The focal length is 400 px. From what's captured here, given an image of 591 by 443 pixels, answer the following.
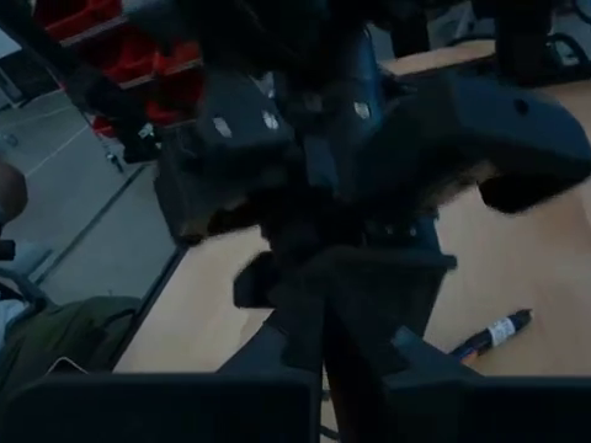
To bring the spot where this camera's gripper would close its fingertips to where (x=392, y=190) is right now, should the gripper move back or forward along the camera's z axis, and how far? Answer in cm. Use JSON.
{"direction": "forward", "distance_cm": 2.2}

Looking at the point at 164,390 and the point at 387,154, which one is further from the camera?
the point at 387,154

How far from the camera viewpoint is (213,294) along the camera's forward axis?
0.386 meters

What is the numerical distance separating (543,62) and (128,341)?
522mm

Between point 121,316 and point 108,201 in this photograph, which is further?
point 108,201

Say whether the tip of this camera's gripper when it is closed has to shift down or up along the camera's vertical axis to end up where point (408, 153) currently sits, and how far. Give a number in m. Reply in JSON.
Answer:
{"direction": "up", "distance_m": 0.038}

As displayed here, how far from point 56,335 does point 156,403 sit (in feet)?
2.830

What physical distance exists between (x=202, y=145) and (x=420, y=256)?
0.301 feet

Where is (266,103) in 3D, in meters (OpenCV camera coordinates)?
(-0.011, -0.045, 0.154)

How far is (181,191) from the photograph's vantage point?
14.8 cm

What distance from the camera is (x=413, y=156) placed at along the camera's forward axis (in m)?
0.114

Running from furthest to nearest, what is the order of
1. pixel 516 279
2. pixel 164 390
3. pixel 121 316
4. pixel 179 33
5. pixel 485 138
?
pixel 121 316 > pixel 516 279 > pixel 179 33 > pixel 485 138 > pixel 164 390

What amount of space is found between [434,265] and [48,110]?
5.408 meters

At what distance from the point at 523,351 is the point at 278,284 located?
166mm

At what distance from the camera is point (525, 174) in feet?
0.393

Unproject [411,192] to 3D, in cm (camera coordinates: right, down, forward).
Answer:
(3.8, -0.9, 13.1)

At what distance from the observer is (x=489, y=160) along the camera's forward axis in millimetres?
111

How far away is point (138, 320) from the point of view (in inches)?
15.49

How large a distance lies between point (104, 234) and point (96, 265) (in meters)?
0.255

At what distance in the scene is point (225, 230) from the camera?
181 millimetres

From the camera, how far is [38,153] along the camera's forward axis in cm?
367.7

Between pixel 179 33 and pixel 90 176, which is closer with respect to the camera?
pixel 179 33

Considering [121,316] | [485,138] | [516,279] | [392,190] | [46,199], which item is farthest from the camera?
[46,199]

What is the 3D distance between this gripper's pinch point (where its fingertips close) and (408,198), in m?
0.050

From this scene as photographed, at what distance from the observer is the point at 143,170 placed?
2.614 meters

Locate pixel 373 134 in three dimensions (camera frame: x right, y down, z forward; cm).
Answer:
(2.5, -2.8, 13.1)

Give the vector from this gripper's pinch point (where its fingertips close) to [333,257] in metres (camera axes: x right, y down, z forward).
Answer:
(0.008, -0.005, 0.045)
